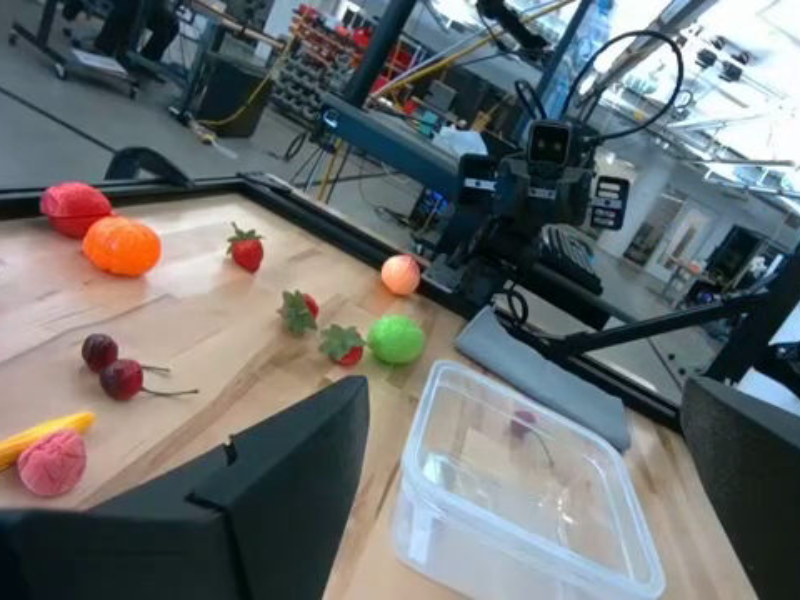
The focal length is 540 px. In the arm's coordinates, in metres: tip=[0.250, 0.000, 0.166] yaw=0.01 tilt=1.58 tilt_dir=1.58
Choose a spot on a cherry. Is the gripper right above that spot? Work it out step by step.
Cherry: at (120, 375)
Spot straight below the gripper: below the picture
Offset right in the picture ≈ -0.140 m
Offset up in the picture ≈ 0.154 m
Picture right, in the arm's axes = (cos(yaw), sin(yaw)) = (cos(0.01), sin(0.01)) = (1.000, 0.010)
Picture up, in the arm's axes = (-sin(yaw), cos(yaw)) = (-0.010, 1.000)
Move = offset right · picture right + offset up · picture up = -0.140 · (1.000, 0.010) + 0.154 · (-0.010, 1.000) = (-0.142, 0.153) m
New position = tip + move = (0.250, 0.000) + (-0.142, 0.153) = (0.108, 0.153) m
Length of the move = √((-0.142)² + 0.153²) = 0.209 m
Lined up (within 0.02 m)? 0.209 ≥ 0.02, so no
